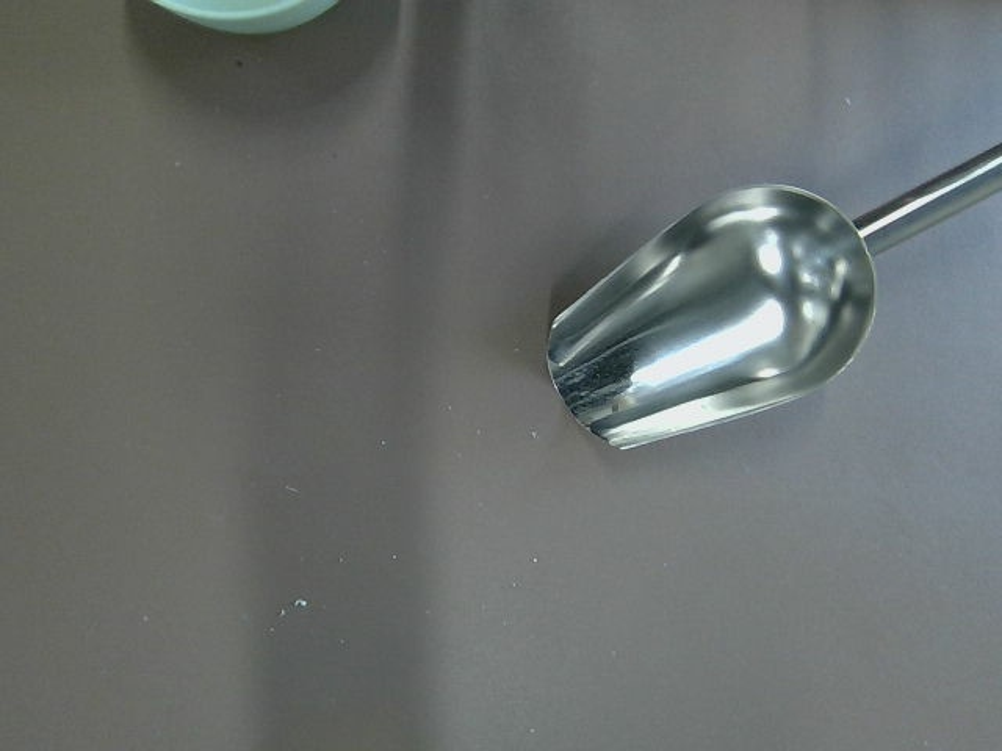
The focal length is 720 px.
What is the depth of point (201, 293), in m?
0.36
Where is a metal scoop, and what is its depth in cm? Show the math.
Pixel: (742, 309)
Opposite edges: (752, 189), (818, 385)
Size in pixels = sqrt((818 - 752)^2 + (385 - 189)^2) = 207 px
True size: about 9.4 cm
Depth = focal length * true size / size in pixels = 720 * 9.4 / 207 = 32.7 cm
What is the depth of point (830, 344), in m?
0.33
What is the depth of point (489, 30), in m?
0.36
